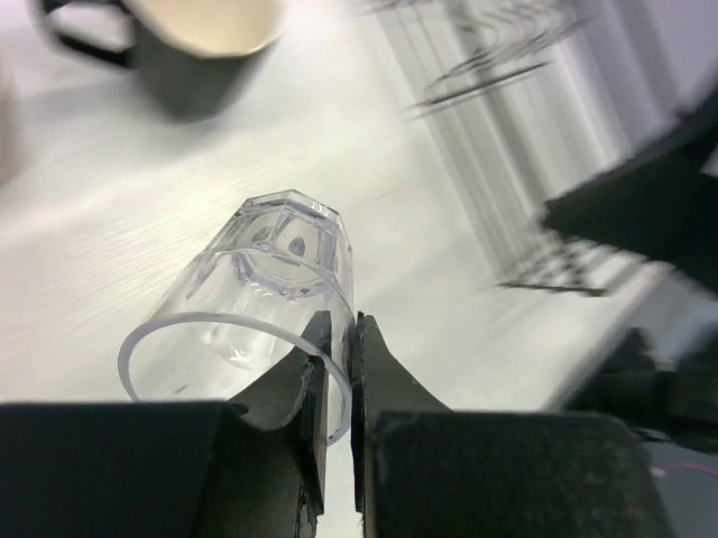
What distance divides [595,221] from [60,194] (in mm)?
310

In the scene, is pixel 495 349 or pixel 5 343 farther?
pixel 495 349

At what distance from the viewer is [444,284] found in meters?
0.41

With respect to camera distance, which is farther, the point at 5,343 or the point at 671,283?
the point at 671,283

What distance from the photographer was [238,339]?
147 millimetres

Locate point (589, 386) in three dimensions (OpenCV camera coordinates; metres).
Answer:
(0.251, 0.128, 0.487)

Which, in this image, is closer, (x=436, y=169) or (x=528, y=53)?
(x=436, y=169)

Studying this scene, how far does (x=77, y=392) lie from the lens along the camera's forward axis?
0.27m

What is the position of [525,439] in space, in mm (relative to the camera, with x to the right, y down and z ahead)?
(12, 13, 34)

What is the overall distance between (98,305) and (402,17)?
374mm

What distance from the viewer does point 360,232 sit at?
37.5cm

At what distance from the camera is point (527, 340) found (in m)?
0.46

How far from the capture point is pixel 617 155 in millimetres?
580

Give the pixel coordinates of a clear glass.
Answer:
(263, 294)

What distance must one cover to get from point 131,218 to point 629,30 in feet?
2.10

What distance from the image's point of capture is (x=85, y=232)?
0.912 ft

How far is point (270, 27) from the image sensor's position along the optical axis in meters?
0.24

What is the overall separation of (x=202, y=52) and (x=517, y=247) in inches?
14.06
